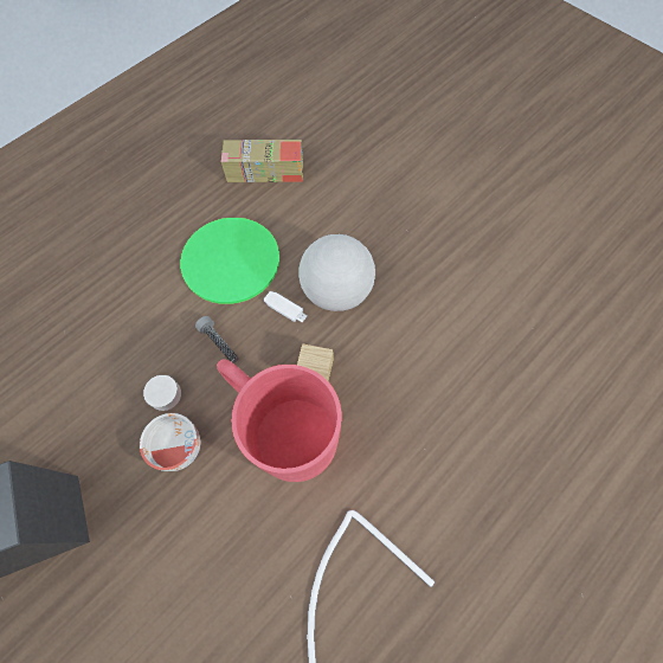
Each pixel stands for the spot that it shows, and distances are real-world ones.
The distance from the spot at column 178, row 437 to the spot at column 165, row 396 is 4 cm.
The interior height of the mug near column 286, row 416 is 8 cm.
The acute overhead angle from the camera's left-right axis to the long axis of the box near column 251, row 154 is 0°.
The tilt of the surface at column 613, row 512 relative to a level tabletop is 0°.
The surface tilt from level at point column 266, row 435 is 0°.
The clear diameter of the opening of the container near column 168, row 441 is 4 cm.
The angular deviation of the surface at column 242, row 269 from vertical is 90°.
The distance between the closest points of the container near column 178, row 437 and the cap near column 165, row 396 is 1 cm.
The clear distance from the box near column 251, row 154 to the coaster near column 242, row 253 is 5 cm.
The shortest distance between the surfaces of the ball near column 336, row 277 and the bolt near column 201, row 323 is 8 cm.
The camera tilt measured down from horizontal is 67°.
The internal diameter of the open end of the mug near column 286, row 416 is 7 cm.
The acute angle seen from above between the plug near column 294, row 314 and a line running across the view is 34°.
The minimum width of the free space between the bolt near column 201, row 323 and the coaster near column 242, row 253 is 2 cm.
